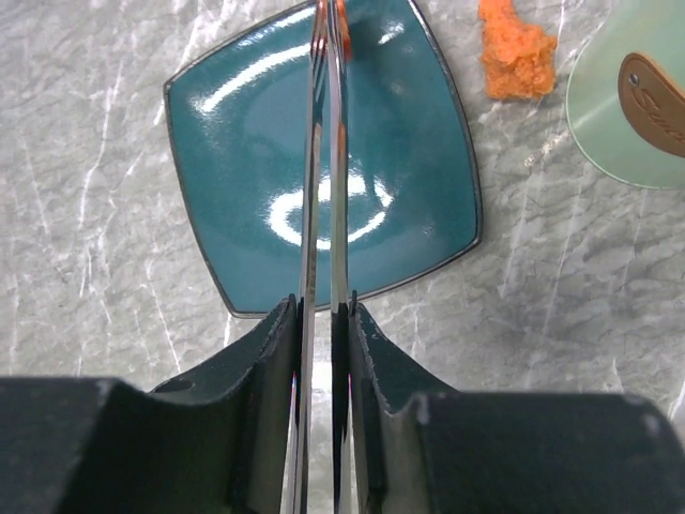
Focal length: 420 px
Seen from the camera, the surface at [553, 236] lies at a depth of 9.9 inches.
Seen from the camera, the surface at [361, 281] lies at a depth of 10.2 inches.
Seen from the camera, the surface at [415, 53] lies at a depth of 9.7 inches.
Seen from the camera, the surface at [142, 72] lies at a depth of 12.2 inches.
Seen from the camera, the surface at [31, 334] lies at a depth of 13.6 inches.
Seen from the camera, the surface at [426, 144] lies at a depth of 9.8 inches.
